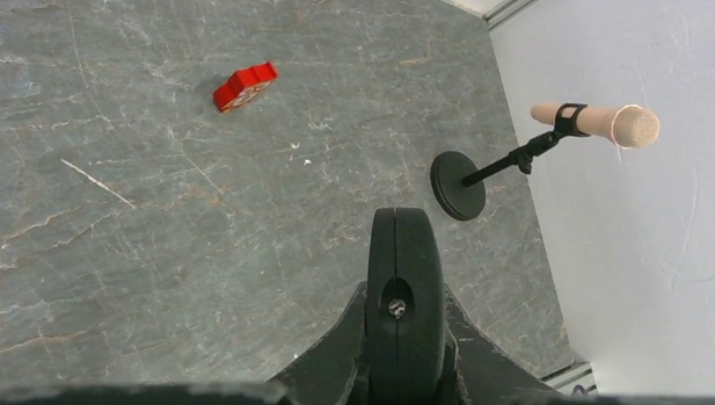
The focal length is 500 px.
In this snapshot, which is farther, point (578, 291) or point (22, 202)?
point (578, 291)

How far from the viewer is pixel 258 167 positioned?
0.587m

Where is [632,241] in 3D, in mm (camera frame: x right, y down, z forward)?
(481, 68, 822)

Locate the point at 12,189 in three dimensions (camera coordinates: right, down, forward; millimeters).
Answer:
(-279, -10, 439)

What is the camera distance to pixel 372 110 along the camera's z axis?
73.2 cm

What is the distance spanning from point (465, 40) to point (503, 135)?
0.197m

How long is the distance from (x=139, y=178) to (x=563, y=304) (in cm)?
75.1

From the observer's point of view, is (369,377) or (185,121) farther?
(185,121)

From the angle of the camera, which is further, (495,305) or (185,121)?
(495,305)

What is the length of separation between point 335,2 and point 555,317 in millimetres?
644

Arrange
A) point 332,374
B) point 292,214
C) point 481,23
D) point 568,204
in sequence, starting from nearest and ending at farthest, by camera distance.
point 332,374 → point 292,214 → point 568,204 → point 481,23

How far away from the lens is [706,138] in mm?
738

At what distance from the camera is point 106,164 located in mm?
488

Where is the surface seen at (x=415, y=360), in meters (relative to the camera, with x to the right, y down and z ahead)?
(0.011, 0.029, 0.088)

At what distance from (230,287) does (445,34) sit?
2.070 feet

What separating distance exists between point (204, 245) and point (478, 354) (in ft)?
1.523

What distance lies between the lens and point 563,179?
925mm

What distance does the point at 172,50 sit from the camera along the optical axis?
56.8 centimetres

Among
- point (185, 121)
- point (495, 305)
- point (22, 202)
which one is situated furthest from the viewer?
point (495, 305)

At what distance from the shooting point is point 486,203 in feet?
2.739

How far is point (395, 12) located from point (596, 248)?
548 millimetres

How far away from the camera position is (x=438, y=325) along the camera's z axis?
0.091 m

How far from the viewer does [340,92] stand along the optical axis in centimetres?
70.3
